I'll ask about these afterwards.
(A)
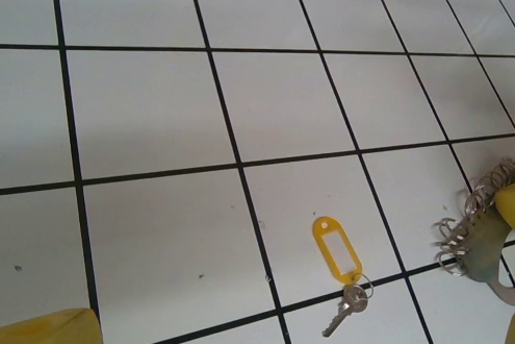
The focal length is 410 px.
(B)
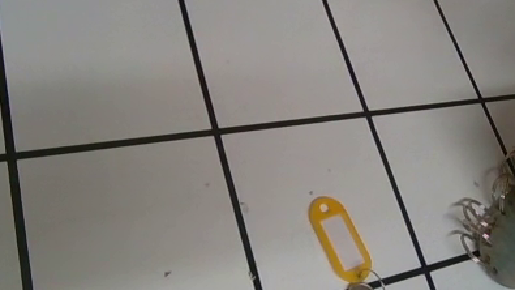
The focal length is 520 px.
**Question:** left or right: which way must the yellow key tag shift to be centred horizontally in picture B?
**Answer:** left

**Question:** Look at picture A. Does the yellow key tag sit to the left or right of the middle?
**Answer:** right

